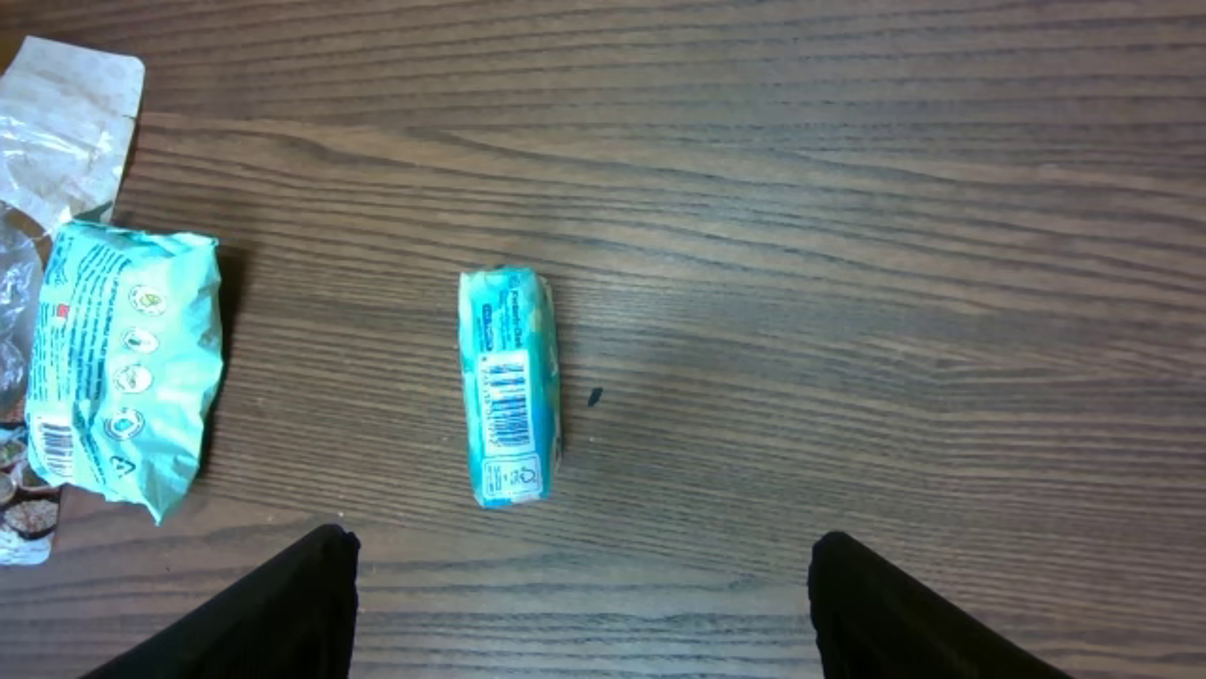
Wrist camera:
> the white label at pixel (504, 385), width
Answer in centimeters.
1.5
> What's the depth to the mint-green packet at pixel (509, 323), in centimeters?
19.1
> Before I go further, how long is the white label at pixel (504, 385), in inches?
1.2
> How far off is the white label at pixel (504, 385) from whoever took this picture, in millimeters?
191
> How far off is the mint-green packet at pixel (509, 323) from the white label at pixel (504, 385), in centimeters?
1.9
